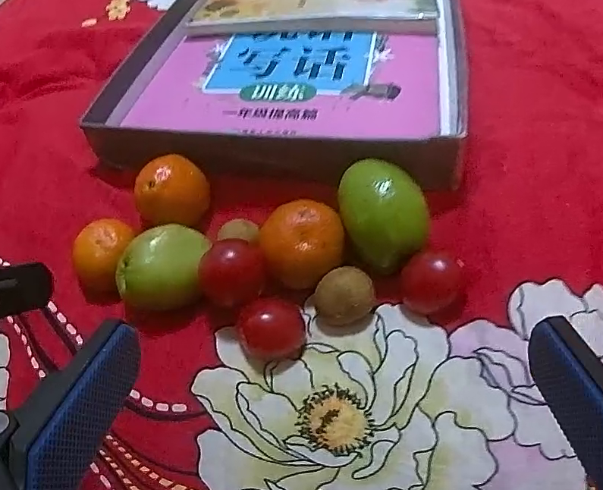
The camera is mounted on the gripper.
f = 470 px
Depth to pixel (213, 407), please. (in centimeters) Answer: 19.4 cm
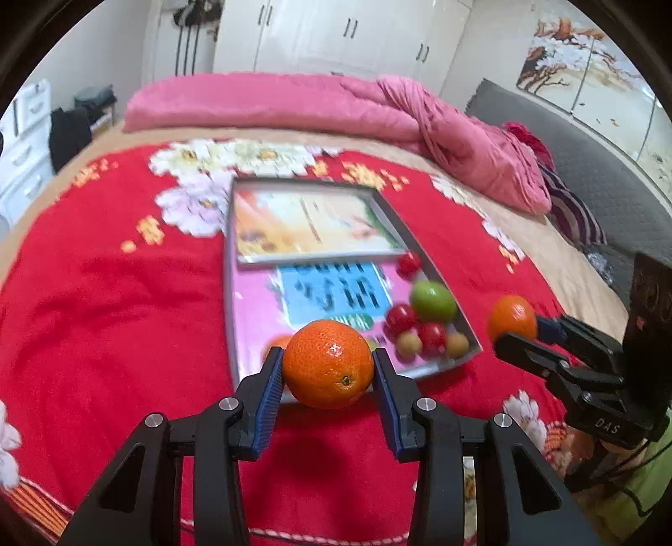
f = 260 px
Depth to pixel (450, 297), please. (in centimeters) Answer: 24.6 cm
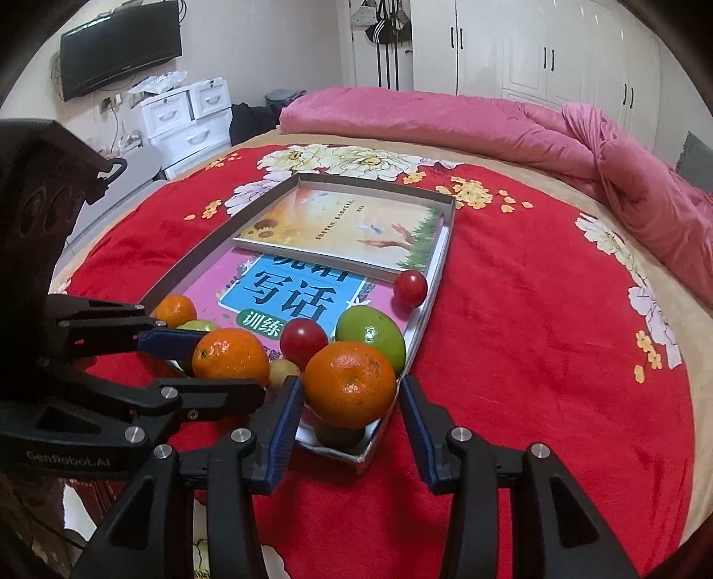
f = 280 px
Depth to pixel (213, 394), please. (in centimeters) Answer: 10.1 cm
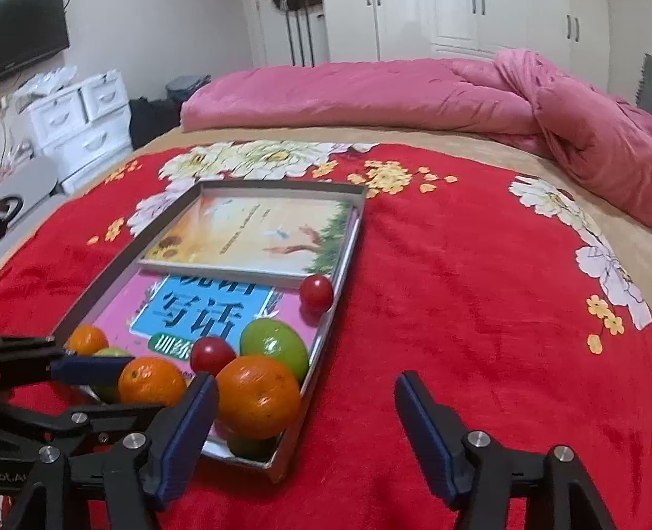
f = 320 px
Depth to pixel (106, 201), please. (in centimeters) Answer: 44.0 cm
